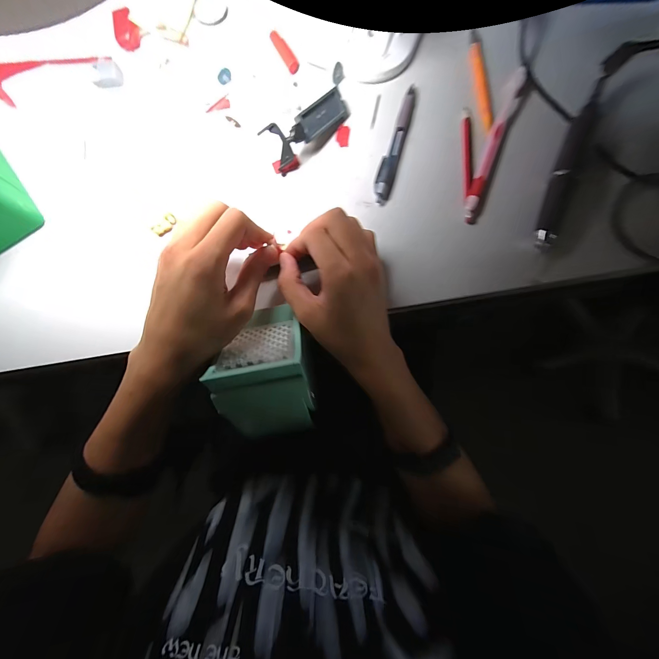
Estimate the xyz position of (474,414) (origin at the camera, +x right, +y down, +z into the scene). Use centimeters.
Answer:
(72.6, 42.5, 139.6)

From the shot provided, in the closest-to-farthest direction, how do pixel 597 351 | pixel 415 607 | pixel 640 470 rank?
pixel 415 607
pixel 640 470
pixel 597 351

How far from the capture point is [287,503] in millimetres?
306

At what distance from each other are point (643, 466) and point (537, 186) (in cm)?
96.5

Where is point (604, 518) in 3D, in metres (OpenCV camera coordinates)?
(0.873, 0.601, 0.886)

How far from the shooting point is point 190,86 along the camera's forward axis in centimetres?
31.3

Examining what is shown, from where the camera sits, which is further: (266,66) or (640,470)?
(640,470)

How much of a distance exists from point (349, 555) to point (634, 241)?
0.44 m

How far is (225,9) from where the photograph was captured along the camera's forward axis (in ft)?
1.04

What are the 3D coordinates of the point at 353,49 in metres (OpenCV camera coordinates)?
(0.026, -0.310, 0.309)

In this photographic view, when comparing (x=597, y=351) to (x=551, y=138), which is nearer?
(x=551, y=138)

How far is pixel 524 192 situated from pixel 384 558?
0.42m

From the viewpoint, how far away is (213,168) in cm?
30.1

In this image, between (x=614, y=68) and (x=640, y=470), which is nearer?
(x=614, y=68)

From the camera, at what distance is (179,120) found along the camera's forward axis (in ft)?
1.01

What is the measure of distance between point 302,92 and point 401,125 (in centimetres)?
11.9

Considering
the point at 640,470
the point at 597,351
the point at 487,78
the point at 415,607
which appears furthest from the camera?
the point at 597,351

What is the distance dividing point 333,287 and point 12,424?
1366 millimetres

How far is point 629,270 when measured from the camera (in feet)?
0.97

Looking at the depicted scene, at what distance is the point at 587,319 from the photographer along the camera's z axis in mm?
1101

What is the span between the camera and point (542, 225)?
27.9 centimetres

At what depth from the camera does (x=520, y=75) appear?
0.30 m

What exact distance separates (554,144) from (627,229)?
11.7 centimetres
